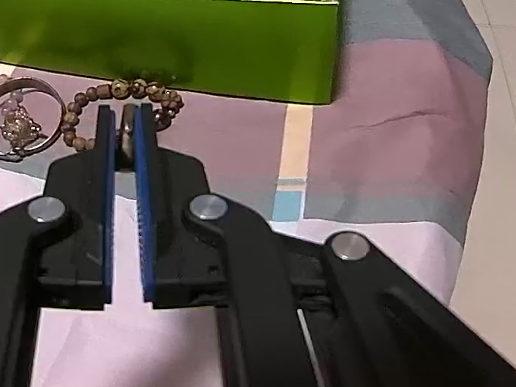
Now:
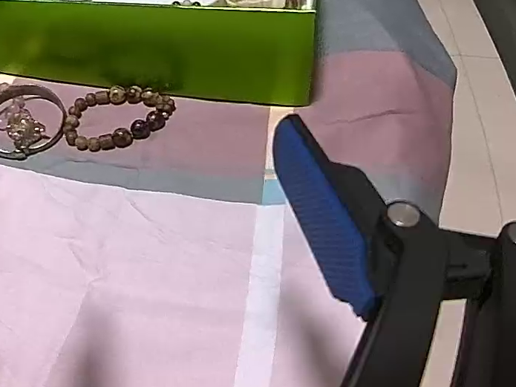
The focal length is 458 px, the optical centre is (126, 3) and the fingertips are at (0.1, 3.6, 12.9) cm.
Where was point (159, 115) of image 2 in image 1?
[164, 113]
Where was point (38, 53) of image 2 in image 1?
[39, 42]
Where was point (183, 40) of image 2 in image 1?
[193, 31]
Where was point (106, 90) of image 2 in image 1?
[109, 84]
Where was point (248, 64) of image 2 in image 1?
[264, 57]
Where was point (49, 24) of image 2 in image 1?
[50, 12]
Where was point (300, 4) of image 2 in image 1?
out of view
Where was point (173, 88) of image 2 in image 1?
[181, 81]
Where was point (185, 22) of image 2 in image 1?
[195, 13]
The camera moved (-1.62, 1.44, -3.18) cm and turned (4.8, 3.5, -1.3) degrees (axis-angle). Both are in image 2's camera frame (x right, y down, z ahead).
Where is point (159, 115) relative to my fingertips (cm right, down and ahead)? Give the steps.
Match in image 1: (164, 113)
Lens distortion: small
With the camera's turn undone = (164, 113) rotated by (-4.8, -3.5, 1.3) degrees = (134, 155)
Shift in y = 155 - 115 = 40 px
Pixels from centre = 155 - 3 = 152 px
Depth = (focal length × move down - pixels from centre × move ahead) / shift = (458 × 1.44 - 152 × (-3.18)) / 40 = (659.52 - (-483.36)) / 40 = 1142.88 / 40 = 28.6 cm
Right of the camera = (x - centre x) × depth / focal length = (159 - 126) × 28.6 / 458 = 2.1 cm
Down from the camera = (y - centre y) × depth / focal length = (115 - 3) × 28.6 / 458 = 7.0 cm
From the fingertips = (right, down, depth) - fingertips = (2.1, 7.0, 28.6) - (0.1, 3.6, 12.9) = (2.0, 3.4, 15.7) cm
If I closed now, would that point be between the fingertips? no
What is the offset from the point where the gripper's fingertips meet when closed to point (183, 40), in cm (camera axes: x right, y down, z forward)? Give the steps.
Match in image 1: (193, 31)
Lens distortion: small
With the camera's turn undone = (193, 31) rotated by (-4.8, -3.5, 1.3) degrees = (164, 71)
Shift in y = 71 - 40 = 31 px
Pixels from centre = 71 - 3 = 68 px
Depth = (focal length × move down - pixels from centre × move ahead) / shift = (458 × 1.44 - 68 × (-3.18)) / 31 = (659.52 - (-216.24)) / 31 = 875.76 / 31 = 28.3 cm
Right of the camera = (x - centre x) × depth / focal length = (183 - 126) × 28.3 / 458 = 3.5 cm
Down from the camera = (y - centre y) × depth / focal length = (40 - 3) × 28.3 / 458 = 2.3 cm
From the fingertips = (right, down, depth) - fingertips = (3.5, 2.3, 28.3) - (0.1, 3.6, 12.9) = (3.4, -1.3, 15.4) cm
If I closed now, would that point be between the fingertips? no
